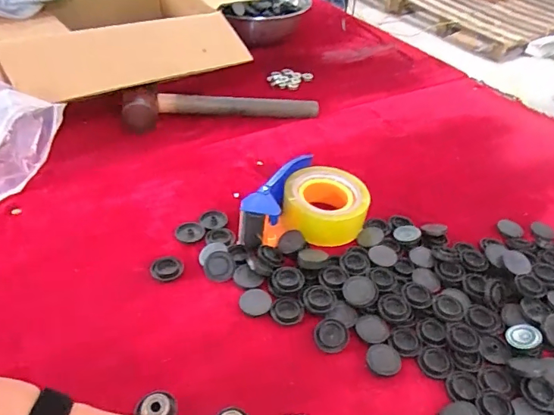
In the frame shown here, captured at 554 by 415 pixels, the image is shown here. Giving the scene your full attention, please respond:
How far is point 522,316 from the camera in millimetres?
469

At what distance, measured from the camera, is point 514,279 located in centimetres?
49.7

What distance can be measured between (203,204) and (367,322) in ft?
0.857

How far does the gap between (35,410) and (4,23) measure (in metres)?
0.668

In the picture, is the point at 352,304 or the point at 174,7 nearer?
the point at 352,304

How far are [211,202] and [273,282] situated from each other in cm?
16.5

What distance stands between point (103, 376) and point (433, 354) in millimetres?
306

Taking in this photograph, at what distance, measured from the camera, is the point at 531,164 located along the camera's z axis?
0.735m

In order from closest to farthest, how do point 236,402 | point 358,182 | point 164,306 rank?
point 236,402 → point 164,306 → point 358,182

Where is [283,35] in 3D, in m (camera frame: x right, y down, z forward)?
(0.014, -0.374, 0.977)

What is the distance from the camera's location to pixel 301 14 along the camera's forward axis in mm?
973

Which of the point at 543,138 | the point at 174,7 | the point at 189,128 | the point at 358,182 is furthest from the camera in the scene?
the point at 174,7

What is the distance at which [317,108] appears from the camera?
768 mm

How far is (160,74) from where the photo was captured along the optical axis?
2.331 ft

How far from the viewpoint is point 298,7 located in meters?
1.042

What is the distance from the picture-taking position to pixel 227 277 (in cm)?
49.1

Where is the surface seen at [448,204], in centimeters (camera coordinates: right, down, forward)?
(24.9, -0.4, 63.8)

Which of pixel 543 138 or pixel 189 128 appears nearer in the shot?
pixel 189 128

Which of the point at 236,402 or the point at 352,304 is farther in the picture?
the point at 352,304

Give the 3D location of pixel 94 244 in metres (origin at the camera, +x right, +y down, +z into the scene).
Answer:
(-0.212, 0.044, 0.534)

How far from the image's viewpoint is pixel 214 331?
0.442m

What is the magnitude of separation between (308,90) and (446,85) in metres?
0.315

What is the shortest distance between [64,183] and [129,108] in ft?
0.494
